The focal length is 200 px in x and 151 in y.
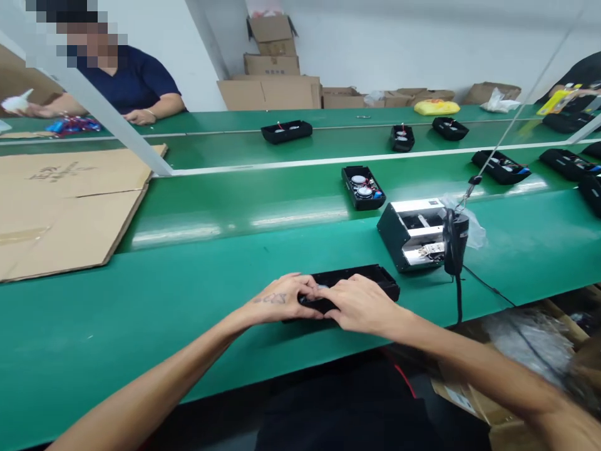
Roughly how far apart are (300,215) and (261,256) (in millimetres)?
194

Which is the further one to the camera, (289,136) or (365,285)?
(289,136)

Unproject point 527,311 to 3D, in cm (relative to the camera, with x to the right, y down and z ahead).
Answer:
(93.8, 48.1, 63.6)

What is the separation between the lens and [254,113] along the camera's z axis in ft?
3.994

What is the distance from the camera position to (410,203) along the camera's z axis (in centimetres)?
40.8

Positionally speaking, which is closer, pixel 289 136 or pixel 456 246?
pixel 456 246

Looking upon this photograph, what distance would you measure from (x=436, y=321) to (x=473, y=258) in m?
0.256

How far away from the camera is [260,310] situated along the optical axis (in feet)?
1.009

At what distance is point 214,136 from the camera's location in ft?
3.441

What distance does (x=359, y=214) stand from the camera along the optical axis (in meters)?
0.606

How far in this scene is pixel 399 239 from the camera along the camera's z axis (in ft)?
1.317

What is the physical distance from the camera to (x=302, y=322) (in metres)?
0.402

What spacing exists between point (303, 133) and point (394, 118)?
2.045 feet

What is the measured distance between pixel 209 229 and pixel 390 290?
52.3 centimetres

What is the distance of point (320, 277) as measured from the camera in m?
0.437

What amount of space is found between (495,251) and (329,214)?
0.498 meters

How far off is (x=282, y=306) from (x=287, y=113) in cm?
138.1

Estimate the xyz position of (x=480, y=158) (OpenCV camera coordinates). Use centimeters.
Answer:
(79.5, -39.8, 72.4)

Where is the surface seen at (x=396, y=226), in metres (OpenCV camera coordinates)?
(0.213, 0.002, 0.406)

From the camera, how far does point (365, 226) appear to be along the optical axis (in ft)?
1.788
